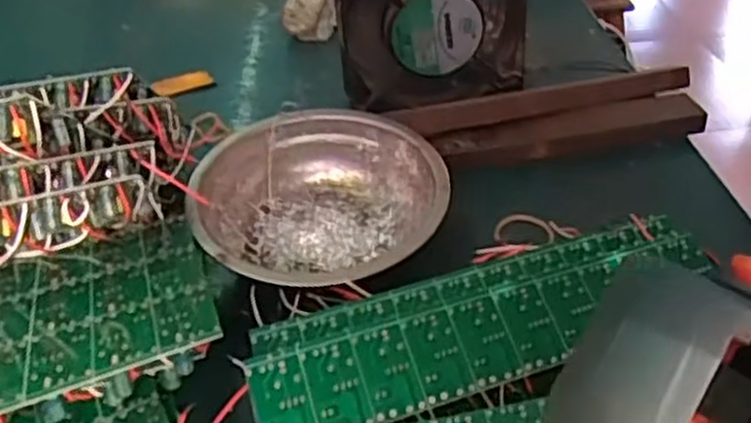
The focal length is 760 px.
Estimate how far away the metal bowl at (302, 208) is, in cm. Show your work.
Edge pixels: (185, 197), (450, 197)
True size ≈ 13.8 cm
Size in pixels = 450 - 185 = 265 px
Distance = focal length × true size / size in pixels = 760 × 13.8 / 265 = 39.6 cm
